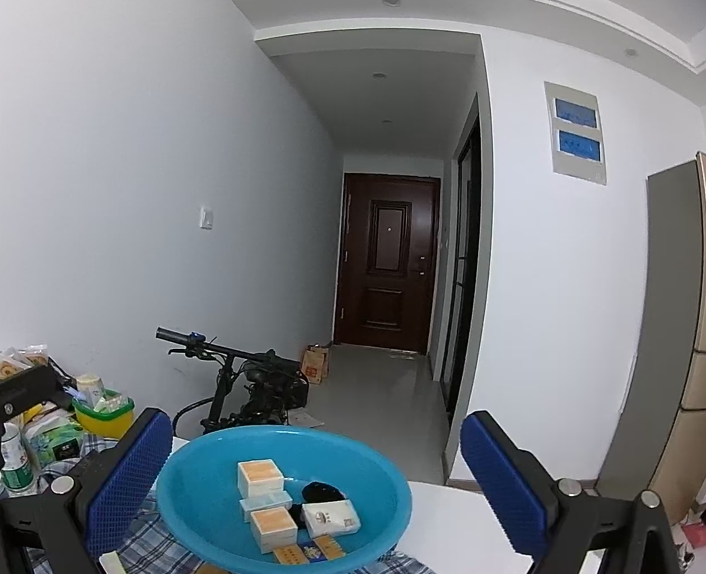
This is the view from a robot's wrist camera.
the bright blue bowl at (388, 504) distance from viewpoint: 0.41 m
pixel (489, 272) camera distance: 1.50 m
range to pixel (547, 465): 1.48 m
